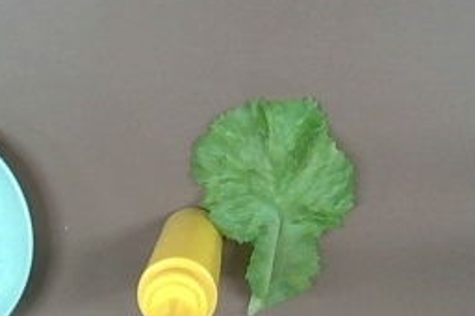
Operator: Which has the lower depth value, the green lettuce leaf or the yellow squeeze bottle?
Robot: yellow squeeze bottle
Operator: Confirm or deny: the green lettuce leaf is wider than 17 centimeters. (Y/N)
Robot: N
